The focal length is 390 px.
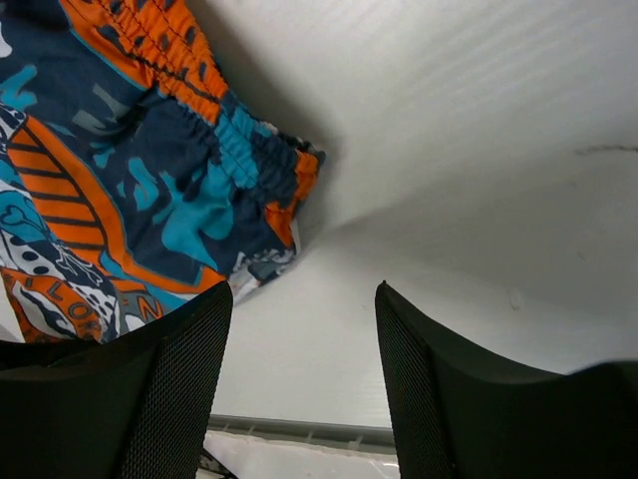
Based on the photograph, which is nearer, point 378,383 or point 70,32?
point 70,32

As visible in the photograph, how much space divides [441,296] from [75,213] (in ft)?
0.584

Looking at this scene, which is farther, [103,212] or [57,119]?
[103,212]

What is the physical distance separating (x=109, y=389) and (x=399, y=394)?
74 mm

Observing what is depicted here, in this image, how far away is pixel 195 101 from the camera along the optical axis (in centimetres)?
13.4

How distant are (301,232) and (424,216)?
0.202 feet

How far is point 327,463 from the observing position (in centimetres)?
35.3

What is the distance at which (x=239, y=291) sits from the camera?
0.610 feet

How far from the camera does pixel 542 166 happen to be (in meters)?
0.119

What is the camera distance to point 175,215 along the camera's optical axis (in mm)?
157

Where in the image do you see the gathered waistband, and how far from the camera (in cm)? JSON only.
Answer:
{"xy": [240, 150], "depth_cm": 13.6}

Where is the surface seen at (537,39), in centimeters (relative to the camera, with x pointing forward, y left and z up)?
(10.0, -5.7, 5.4)

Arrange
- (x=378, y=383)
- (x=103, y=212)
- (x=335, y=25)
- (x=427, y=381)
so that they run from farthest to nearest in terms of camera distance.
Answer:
(x=378, y=383)
(x=103, y=212)
(x=335, y=25)
(x=427, y=381)

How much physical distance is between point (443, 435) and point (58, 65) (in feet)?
0.546

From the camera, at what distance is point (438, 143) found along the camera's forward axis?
0.130 metres

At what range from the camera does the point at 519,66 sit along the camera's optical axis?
0.347 feet

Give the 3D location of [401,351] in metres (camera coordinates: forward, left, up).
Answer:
(0.104, -0.022, -0.028)

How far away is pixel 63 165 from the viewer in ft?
0.587
